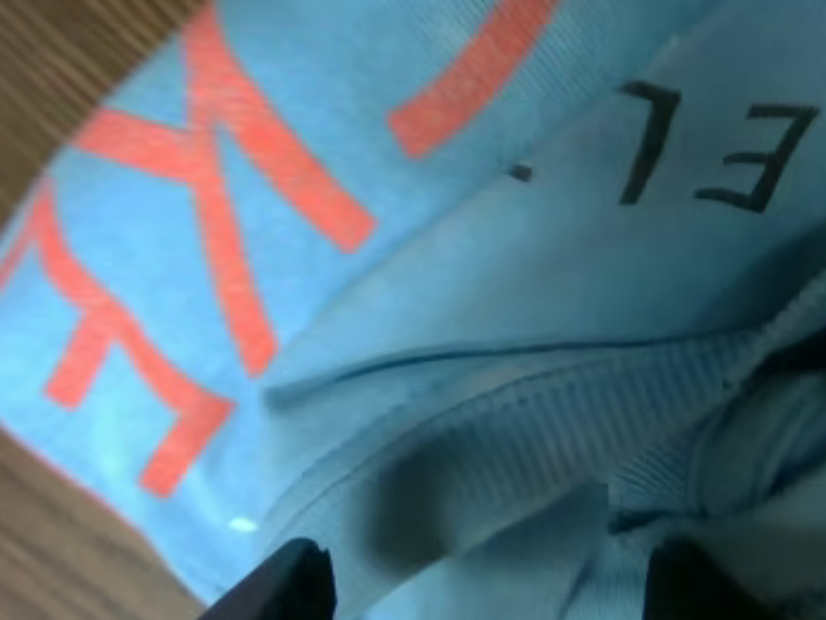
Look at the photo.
Question: how much to nudge the hand left or right for the cloth at 470,226
Answer: 0.2 cm to the left

Question: For this image, determine the depth of the cloth at 470,226.
Answer: roughly 11.0 cm

